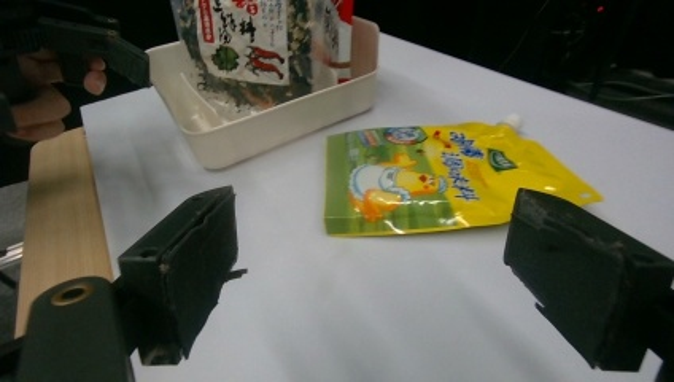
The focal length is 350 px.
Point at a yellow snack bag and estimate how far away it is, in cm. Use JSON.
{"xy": [420, 179], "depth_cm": 28.2}
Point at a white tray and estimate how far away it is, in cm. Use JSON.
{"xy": [223, 140], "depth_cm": 31.9}
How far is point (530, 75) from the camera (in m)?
1.44
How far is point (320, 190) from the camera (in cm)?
31.4
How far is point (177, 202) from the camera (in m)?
0.32
